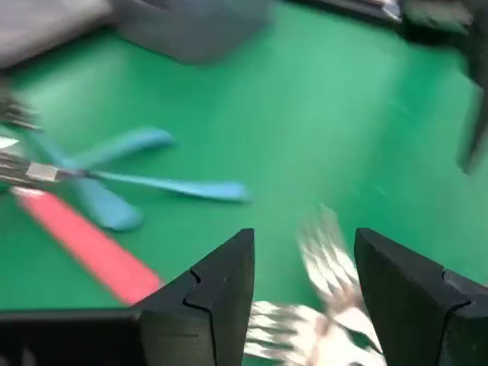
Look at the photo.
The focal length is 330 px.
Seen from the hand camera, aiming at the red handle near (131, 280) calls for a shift down.
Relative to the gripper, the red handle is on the left.
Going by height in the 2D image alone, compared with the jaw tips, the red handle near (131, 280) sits lower.
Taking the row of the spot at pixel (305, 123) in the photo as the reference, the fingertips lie below it.
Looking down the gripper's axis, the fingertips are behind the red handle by 1.9 inches.
